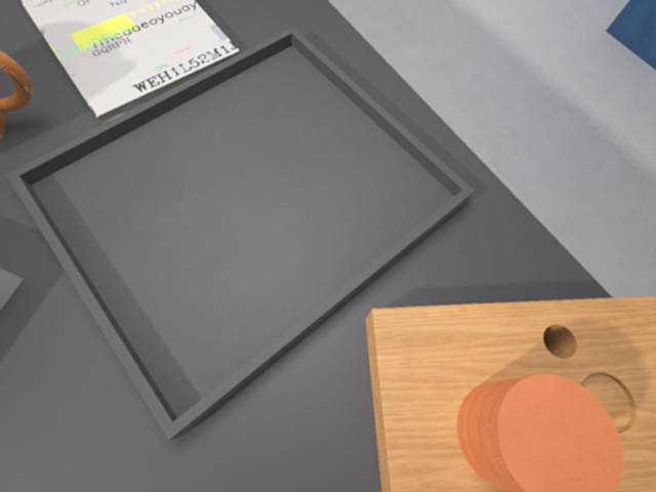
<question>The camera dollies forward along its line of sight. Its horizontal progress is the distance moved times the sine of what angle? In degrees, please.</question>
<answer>23</answer>
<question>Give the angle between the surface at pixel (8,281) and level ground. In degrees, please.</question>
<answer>90</answer>
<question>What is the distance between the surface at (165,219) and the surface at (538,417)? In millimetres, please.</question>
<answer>259</answer>
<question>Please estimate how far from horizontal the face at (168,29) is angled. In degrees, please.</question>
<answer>0</answer>
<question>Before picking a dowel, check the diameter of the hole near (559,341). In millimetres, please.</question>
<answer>20</answer>
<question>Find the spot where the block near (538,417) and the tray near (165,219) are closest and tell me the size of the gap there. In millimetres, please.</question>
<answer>19</answer>
